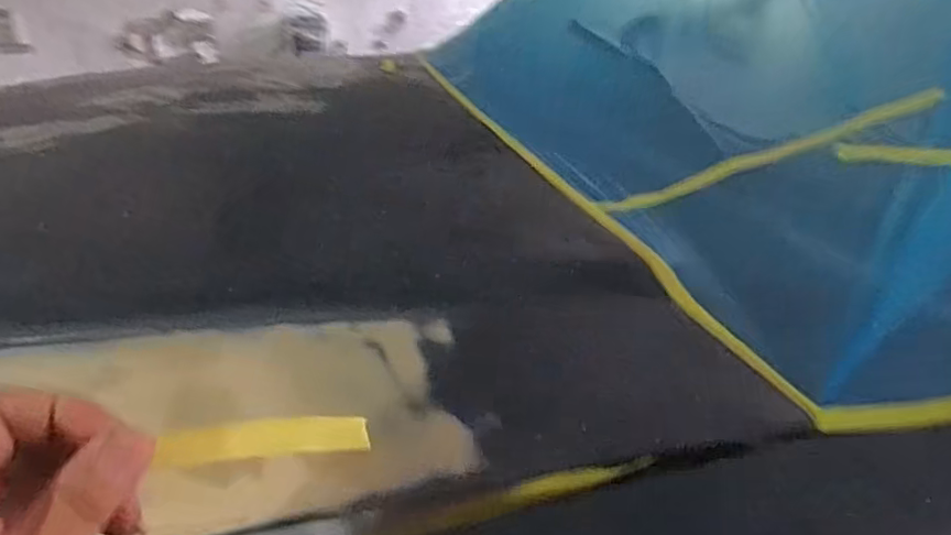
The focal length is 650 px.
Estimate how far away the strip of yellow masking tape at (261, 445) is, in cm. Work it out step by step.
Edges: (155, 450), (367, 429)
Actual size ≈ 8.3 cm
Apparent size = √((367 - 155)² + (450 - 429)²) = 213 px
Distance from the camera = focal length × actual size / apparent size = 650 × 8.3 / 213 = 25.3 cm
